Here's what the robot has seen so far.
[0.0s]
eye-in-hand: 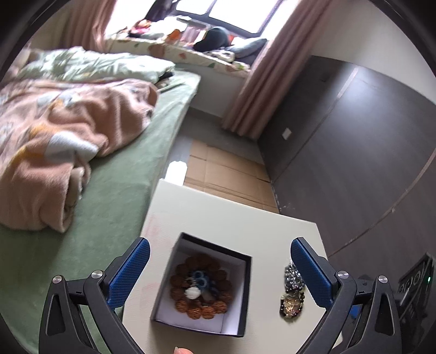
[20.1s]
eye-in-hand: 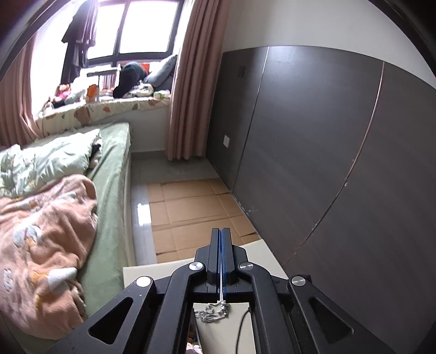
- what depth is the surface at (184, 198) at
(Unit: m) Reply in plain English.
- Approximately 1.284 m.
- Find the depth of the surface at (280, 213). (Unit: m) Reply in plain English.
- I'd estimate 0.910 m.
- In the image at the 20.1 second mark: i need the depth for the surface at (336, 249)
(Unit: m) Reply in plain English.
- About 0.571 m.
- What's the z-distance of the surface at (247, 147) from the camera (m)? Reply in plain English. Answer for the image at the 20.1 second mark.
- 1.137 m.
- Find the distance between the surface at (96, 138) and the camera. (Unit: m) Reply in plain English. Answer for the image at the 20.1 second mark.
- About 0.739 m from the camera.
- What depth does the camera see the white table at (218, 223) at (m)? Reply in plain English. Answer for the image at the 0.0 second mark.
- Close to 0.307 m.
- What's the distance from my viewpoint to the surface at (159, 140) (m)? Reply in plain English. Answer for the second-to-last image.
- Somewhere near 0.410 m.
